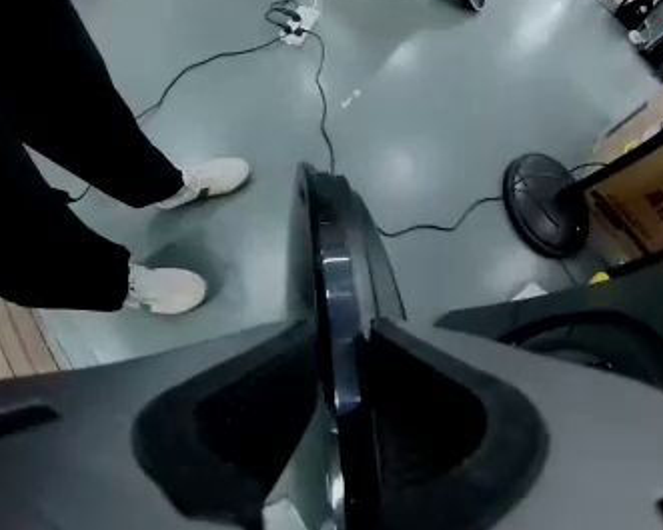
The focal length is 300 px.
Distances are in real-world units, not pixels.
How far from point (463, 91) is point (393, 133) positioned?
1.376 feet

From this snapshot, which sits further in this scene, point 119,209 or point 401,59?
point 401,59

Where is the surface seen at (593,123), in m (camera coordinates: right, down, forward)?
(1.359, -0.636, 1.124)

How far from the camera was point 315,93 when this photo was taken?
909 millimetres

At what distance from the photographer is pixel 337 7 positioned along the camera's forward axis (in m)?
1.00

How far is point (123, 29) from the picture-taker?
2.741 ft

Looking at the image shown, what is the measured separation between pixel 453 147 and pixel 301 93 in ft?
1.87

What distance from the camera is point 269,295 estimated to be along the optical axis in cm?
80.3

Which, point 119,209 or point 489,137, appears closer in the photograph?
point 119,209

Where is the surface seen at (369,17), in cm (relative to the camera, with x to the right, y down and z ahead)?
(16.4, -106.3, 101.3)

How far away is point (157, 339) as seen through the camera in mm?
748

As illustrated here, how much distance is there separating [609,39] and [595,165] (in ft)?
5.92

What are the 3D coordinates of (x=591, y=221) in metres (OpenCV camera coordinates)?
(1.038, -0.112, 0.983)

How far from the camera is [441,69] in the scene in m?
1.02

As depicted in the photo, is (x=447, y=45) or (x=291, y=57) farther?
(x=447, y=45)

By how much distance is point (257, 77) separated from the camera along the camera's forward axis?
34.95 inches

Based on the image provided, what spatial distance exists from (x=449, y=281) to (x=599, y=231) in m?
0.75

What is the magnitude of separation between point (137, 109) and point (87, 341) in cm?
71.9

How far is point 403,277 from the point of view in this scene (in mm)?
857

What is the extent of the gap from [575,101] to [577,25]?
41.55 inches

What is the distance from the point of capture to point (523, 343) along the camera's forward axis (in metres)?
0.46
